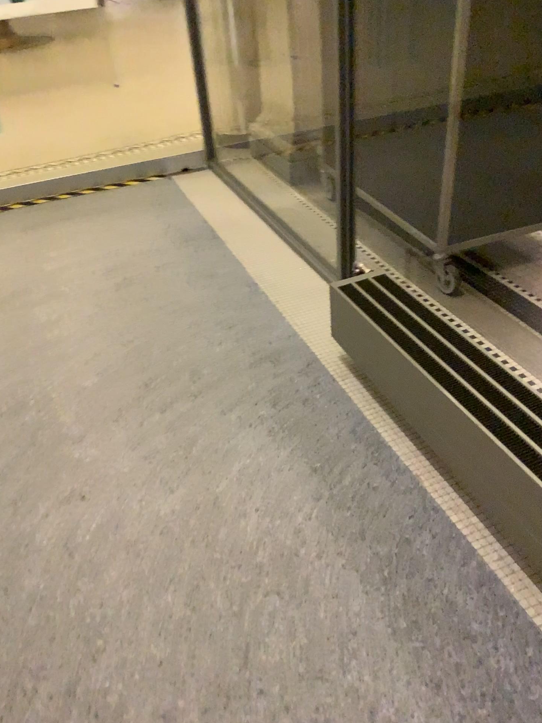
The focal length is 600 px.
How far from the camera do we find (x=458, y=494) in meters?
1.55

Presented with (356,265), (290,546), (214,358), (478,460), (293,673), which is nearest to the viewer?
(293,673)

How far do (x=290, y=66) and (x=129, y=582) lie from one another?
116 inches

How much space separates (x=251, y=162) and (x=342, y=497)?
294cm

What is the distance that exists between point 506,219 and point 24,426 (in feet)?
6.39

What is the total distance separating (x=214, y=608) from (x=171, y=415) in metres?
0.71

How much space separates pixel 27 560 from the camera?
1532 mm

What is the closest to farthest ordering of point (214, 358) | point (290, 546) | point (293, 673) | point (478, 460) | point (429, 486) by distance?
point (293, 673) → point (478, 460) → point (290, 546) → point (429, 486) → point (214, 358)

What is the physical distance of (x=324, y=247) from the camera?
9.11 feet

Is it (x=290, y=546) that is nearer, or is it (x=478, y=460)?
(x=478, y=460)

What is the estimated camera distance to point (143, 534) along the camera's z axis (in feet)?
5.11

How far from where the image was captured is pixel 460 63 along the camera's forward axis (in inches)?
77.7

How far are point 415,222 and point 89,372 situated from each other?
145 centimetres

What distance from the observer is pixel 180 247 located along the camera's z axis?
2.95 m

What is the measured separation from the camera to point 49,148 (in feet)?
15.3

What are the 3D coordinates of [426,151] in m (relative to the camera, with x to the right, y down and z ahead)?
(0.59, -0.79, 2.25)

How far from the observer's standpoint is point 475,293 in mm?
2486

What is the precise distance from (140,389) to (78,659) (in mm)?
931

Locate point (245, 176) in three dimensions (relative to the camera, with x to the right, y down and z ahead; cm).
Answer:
(-16, -115, 374)

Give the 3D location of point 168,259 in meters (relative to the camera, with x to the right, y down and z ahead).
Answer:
(-0.49, -0.49, 2.86)

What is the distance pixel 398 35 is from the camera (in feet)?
7.25

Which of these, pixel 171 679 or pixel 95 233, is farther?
pixel 95 233

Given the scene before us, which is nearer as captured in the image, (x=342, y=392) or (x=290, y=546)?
(x=290, y=546)
